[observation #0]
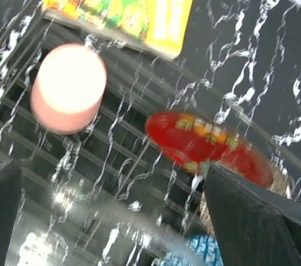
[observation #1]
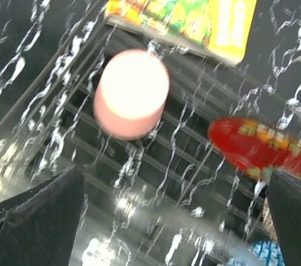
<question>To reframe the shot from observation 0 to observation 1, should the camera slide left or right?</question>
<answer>Left.</answer>
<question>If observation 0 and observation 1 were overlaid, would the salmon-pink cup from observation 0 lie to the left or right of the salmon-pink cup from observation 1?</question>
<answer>Left.</answer>
